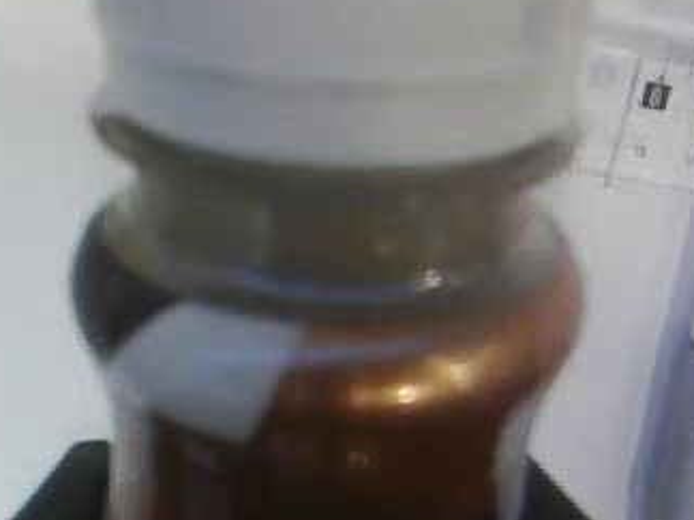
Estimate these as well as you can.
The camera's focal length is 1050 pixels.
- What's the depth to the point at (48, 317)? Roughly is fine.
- About 8 in
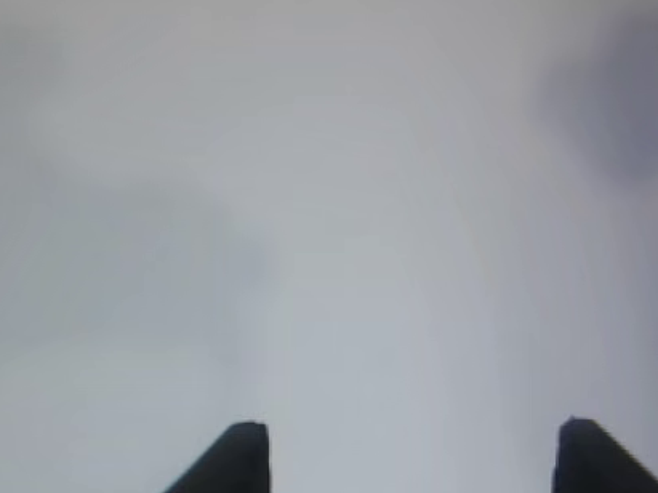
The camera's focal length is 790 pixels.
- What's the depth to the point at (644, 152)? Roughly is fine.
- About 12 in
